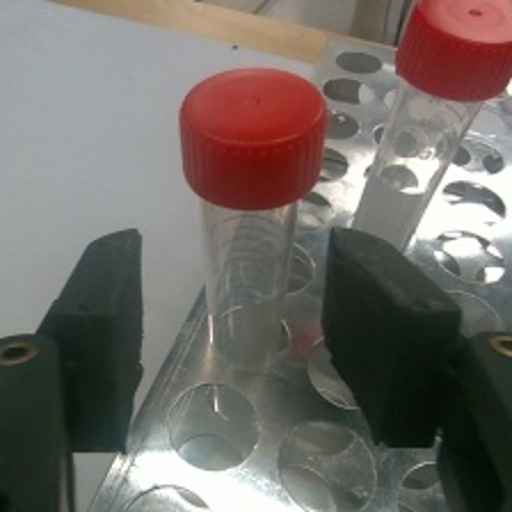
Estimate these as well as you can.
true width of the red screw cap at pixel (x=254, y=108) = 0.8 inches.
